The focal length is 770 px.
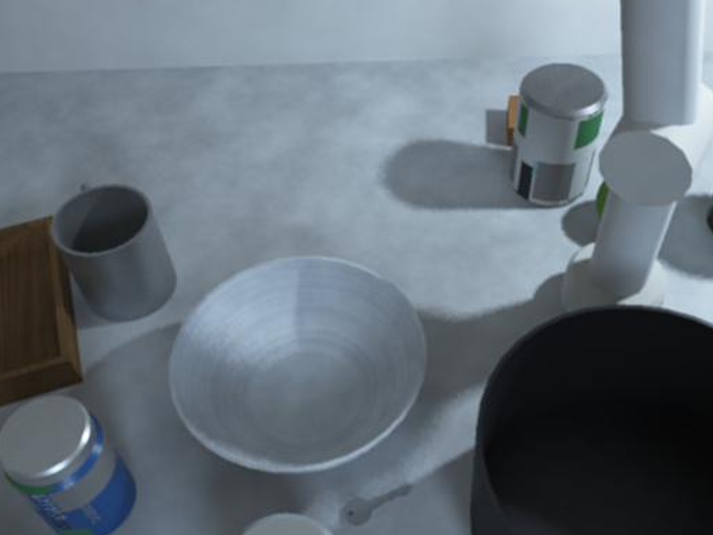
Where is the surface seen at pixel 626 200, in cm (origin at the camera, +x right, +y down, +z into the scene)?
(18.1, -4.5, 51.5)

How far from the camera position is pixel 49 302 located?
669mm

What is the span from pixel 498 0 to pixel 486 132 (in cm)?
14.8

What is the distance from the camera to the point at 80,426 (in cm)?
47.5

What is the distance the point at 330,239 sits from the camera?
2.306 ft

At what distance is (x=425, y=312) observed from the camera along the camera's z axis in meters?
0.643

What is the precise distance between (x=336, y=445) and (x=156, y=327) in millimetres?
194

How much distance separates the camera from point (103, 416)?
0.596 meters

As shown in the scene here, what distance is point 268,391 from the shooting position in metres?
0.598

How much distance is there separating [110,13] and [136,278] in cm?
36.4

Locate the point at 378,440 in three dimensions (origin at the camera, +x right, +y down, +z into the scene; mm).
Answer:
(14, 113, 505)

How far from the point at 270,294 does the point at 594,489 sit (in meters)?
0.283

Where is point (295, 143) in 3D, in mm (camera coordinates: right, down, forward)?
(-62, -126, 791)

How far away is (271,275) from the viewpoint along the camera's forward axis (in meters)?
0.615

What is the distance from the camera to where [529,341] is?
48.7 cm

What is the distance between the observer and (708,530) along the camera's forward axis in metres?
0.507

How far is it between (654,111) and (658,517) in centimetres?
26.9
